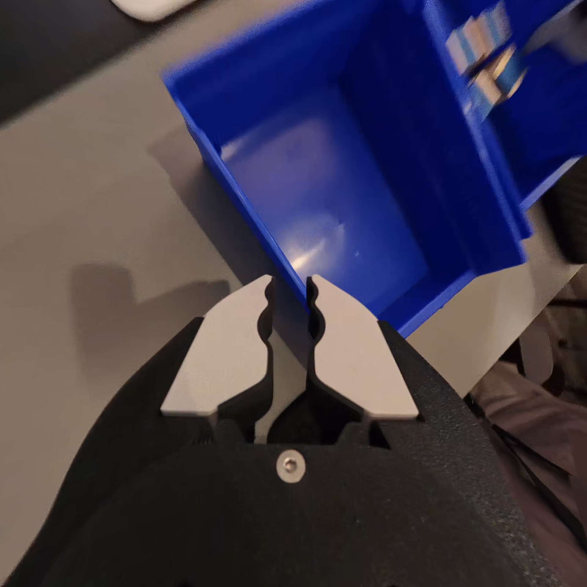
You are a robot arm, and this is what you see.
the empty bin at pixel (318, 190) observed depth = 28.9 cm.
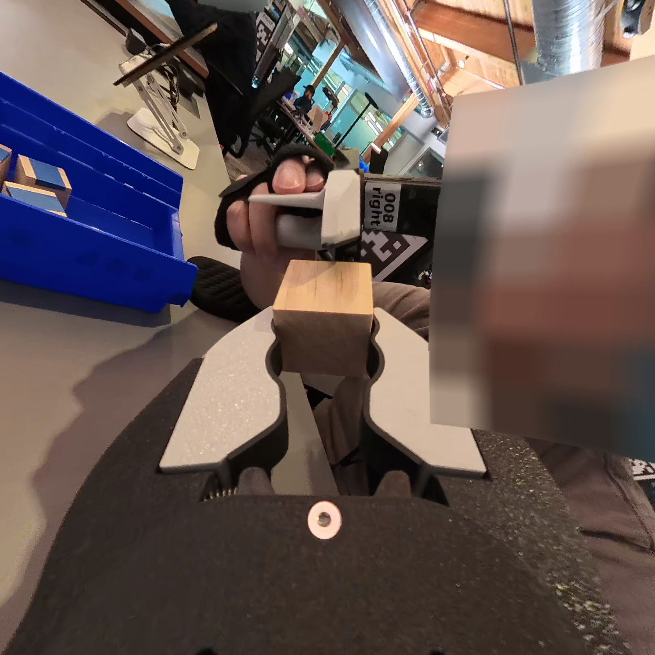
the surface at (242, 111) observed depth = 177.1 cm.
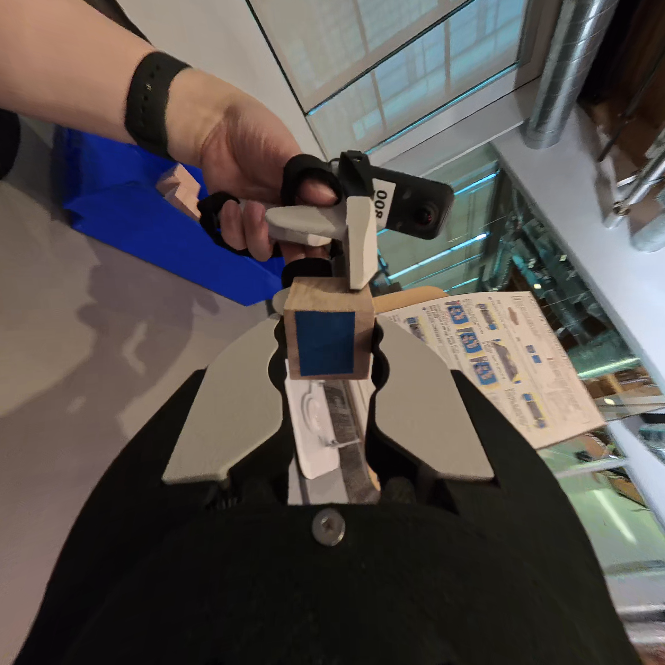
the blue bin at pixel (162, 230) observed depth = 29.9 cm.
